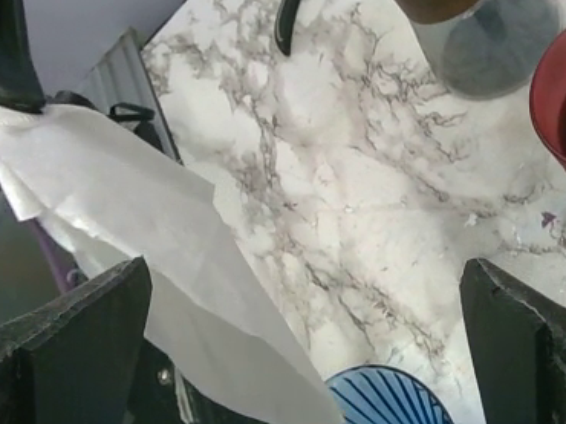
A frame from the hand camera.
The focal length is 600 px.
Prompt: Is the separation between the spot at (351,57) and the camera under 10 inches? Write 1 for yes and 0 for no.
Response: 0

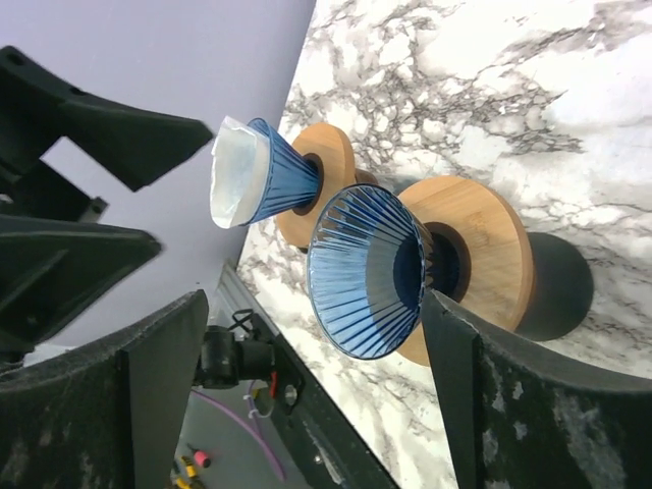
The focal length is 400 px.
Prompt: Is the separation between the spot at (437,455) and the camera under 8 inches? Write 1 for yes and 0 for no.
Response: 0

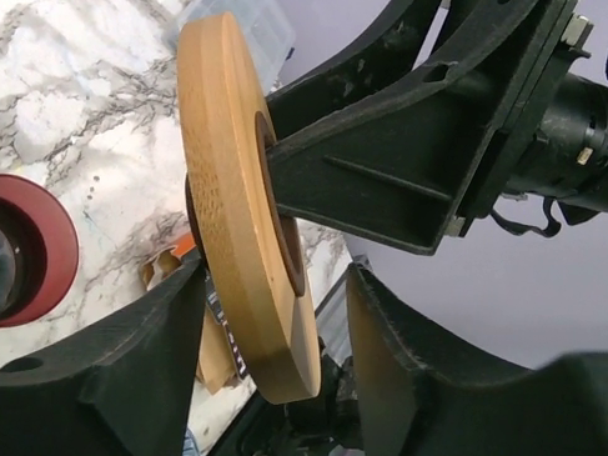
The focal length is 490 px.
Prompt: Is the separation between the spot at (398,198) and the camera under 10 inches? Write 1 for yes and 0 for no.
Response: 1

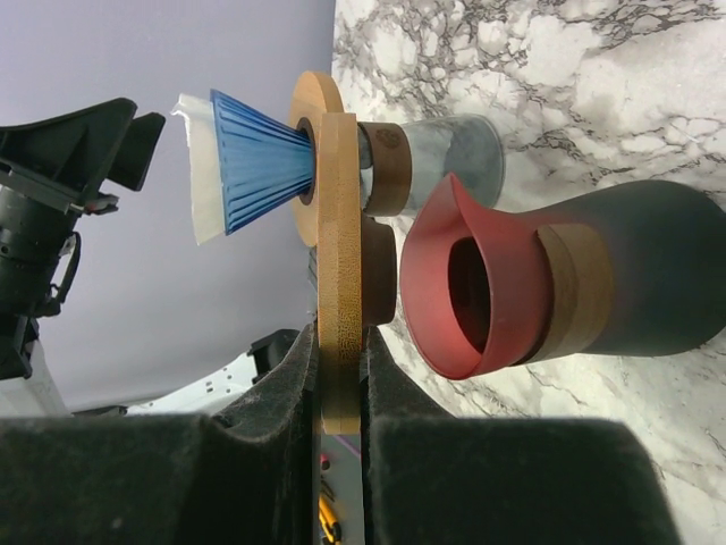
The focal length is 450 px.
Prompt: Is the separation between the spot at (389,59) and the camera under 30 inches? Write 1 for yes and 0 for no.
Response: 1

